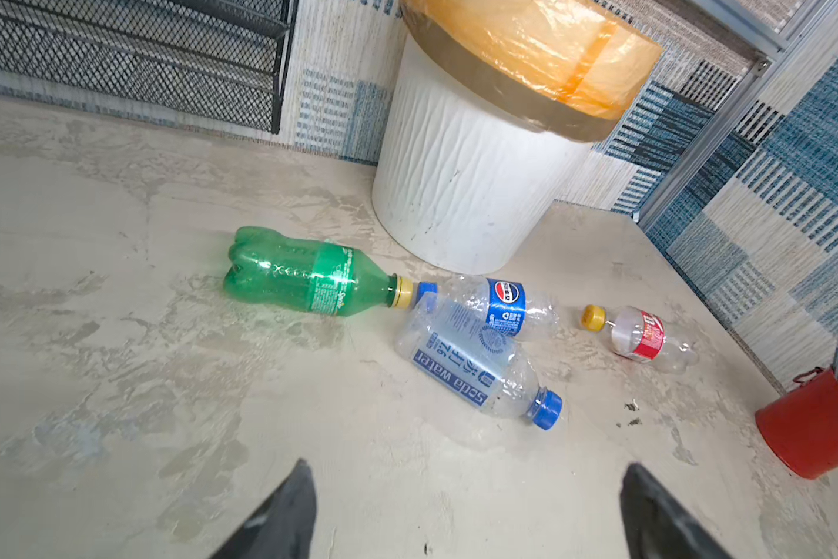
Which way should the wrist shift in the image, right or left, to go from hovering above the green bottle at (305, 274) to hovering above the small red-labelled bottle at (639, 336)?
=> Right
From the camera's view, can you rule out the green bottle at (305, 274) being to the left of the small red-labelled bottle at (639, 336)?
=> No
